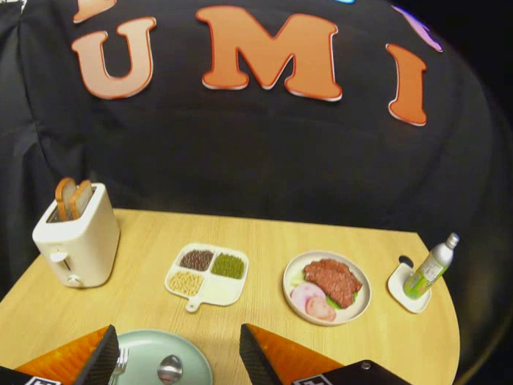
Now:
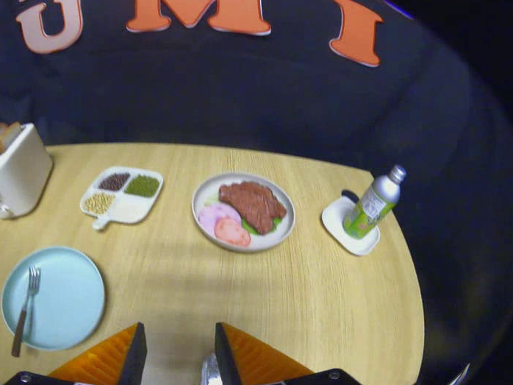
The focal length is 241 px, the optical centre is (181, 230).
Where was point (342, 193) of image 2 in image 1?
[399, 259]
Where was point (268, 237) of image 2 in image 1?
[349, 309]
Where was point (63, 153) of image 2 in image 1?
[129, 219]
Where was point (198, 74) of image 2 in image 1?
[271, 148]
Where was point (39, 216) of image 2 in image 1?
[113, 290]
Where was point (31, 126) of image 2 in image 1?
[102, 187]
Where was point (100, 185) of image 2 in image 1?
[182, 263]
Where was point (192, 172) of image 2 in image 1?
[271, 250]
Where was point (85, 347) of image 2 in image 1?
out of view
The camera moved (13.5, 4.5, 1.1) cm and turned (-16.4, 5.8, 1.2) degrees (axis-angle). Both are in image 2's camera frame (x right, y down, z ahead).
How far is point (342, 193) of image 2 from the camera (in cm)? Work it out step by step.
Match in image 1: (399, 259)
Lens distortion: too large to triangulate
Depth ~ 49.0 cm
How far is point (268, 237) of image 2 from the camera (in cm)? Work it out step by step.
Match in image 1: (349, 309)
Lens distortion: too large to triangulate
Depth ~ 41.7 cm
